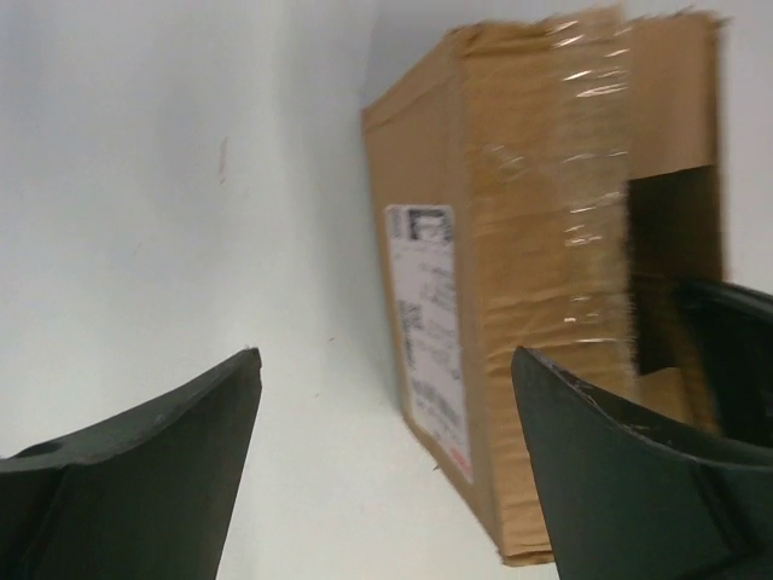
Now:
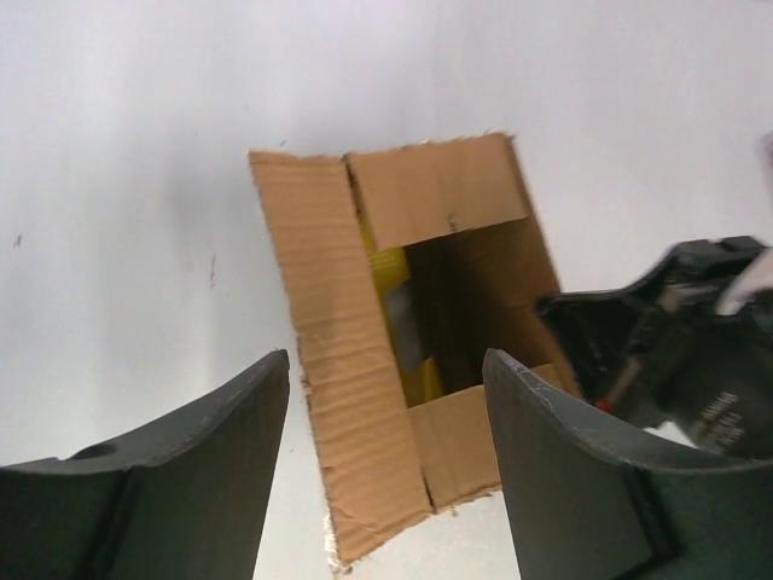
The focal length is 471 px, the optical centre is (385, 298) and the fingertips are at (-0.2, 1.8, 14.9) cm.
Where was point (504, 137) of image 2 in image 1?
[708, 22]
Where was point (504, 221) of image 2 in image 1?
[676, 170]
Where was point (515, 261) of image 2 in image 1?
[671, 228]
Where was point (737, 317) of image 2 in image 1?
out of view
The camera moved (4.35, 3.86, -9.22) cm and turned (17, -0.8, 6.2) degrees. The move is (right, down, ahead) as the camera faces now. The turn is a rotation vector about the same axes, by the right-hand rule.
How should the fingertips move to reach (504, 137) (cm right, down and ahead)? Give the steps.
In image 1: (708, 22)
Lens distortion: small
Corrected for the turn = (708, 22) rotated by (-17, 0.8, -6.2) degrees = (656, 156)
Shift in x = 656 - 504 = 152 px
Pixels from centre = 656 - 385 = 271 px
Depth = (focal length × move right - pixels from centre × move ahead) / shift = (471 × 4.35 - 271 × (-9.22)) / 152 = (2048.85 - (-2498.62)) / 152 = 4547.47 / 152 = 29.9 cm
Right of the camera ≈ 7.6 cm
Down from the camera ≈ -10.4 cm
From the fingertips = (right, down, depth) - fingertips = (7.6, -10.4, 29.9) - (-0.2, 1.8, 14.9) = (7.8, -12.2, 15.0) cm
Would the fingertips close on that exact spot? no
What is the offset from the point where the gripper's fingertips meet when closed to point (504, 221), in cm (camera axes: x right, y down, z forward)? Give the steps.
In image 1: (676, 170)
Lens distortion: small
Corrected for the turn = (676, 170) rotated by (-17, 0.8, -6.2) degrees = (665, 282)
Shift in x = 665 - 504 = 161 px
Pixels from centre = 665 - 385 = 280 px
Depth = (focal length × move right - pixels from centre × move ahead) / shift = (471 × 4.35 - 280 × (-9.22)) / 161 = (2048.85 - (-2581.6)) / 161 = 4630.45 / 161 = 28.8 cm
Right of the camera = (x - centre x) × depth / focal length = (504 - 385) × 28.8 / 471 = 7.3 cm
Down from the camera = (y - centre y) × depth / focal length = (221 - 298) × 28.8 / 471 = -4.7 cm
From the fingertips = (right, down, depth) - fingertips = (7.3, -4.7, 28.8) - (-0.2, 1.8, 14.9) = (7.5, -6.5, 13.9) cm
Would the fingertips close on that exact spot? no
